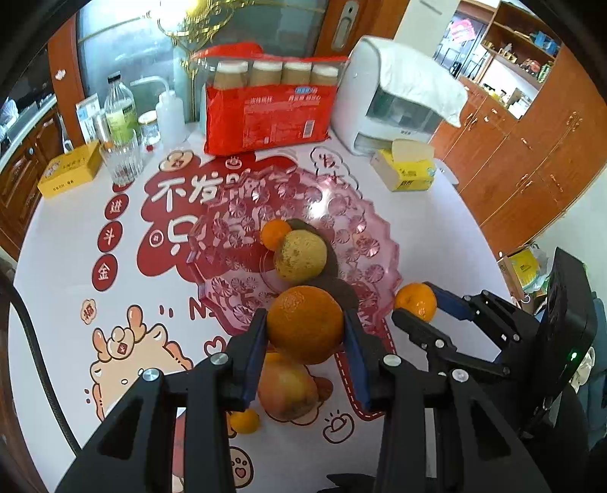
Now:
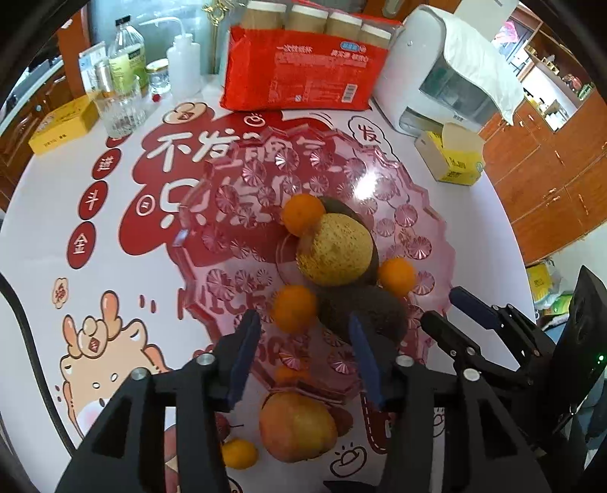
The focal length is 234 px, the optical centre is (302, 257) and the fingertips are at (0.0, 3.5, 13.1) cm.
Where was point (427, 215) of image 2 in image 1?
[375, 221]
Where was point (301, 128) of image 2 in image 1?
[268, 169]
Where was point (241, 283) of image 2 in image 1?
[236, 286]
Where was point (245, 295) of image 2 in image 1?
[239, 295]
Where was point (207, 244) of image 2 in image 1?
[209, 261]
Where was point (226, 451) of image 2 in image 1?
[233, 417]
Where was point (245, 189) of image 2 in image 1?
[232, 220]
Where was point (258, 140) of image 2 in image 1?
[237, 182]
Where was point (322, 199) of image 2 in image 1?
[289, 221]
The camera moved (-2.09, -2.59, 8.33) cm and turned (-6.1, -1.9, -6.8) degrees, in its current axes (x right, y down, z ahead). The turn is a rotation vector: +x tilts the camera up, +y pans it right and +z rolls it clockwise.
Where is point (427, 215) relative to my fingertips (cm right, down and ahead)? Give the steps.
Same point in image 1: (375, 221)
Lens distortion: too large to triangulate
Depth: about 24.6 cm
Right of the camera: about 14.9 cm
Down from the camera: about -4.9 cm
Offset = (right, down, depth) - fingertips = (14.9, -4.9, 24.6) - (0.0, 3.5, 13.1) = (14.9, -8.4, 11.5) cm
Is that point where the fingertips would close? no
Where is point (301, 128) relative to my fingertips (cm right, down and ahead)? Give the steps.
Same point in image 1: (268, 169)
Lens distortion: too large to triangulate
Depth: about 23.6 cm
Right of the camera: about 0.0 cm
Down from the camera: about -14.6 cm
Offset = (right, down, depth) - fingertips = (0.0, -14.6, 23.6) - (0.0, 3.5, 13.1) = (0.0, -18.1, 10.5) cm
Is that point where the fingertips would close? no
